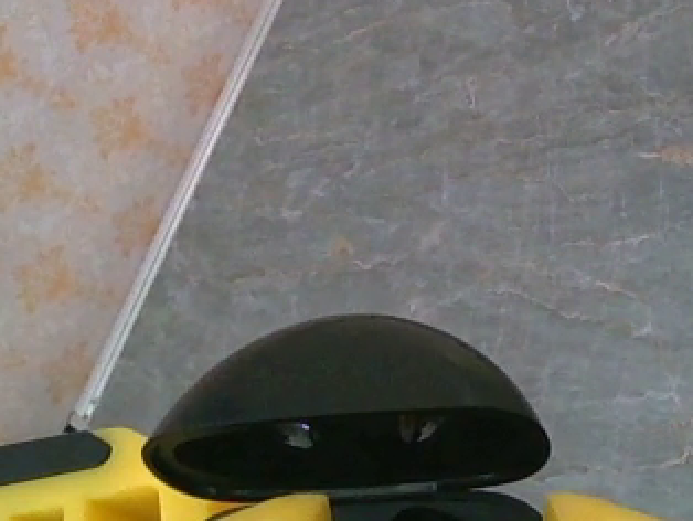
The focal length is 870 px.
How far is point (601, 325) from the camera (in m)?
0.48
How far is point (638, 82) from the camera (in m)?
0.52
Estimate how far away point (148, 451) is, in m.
0.10
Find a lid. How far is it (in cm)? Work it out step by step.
Pixel: (343, 402)
Edge pixels: (169, 414), (524, 398)
Size in pixels = sqrt((524 - 169)^2 + (414 - 398)^2) = 355 px
True size: about 4.0 cm
Depth = focal length * true size / size in pixels = 870 * 4.0 / 355 = 9.8 cm
